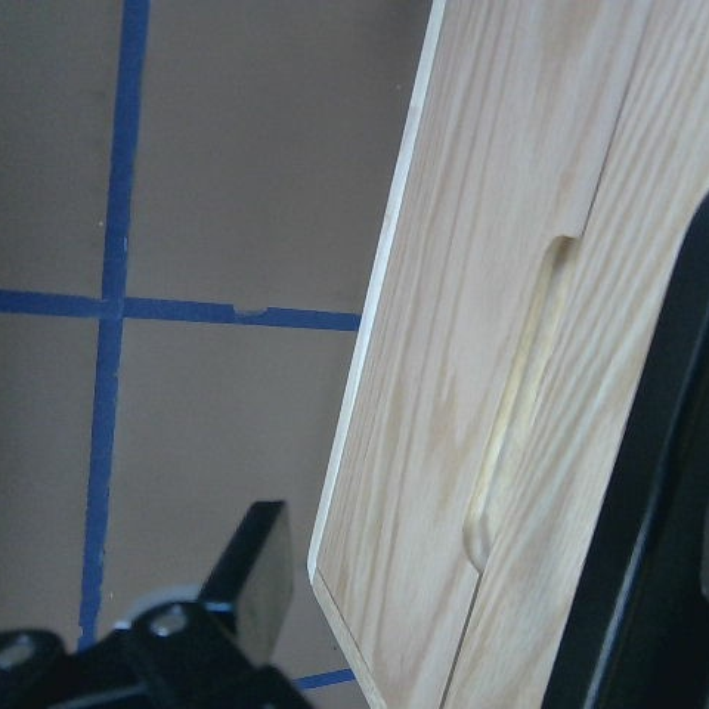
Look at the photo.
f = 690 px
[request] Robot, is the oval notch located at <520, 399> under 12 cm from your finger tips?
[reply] yep
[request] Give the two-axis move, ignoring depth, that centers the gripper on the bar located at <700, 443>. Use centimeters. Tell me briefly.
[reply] Slide 4.0 cm to the right and 2.4 cm up.
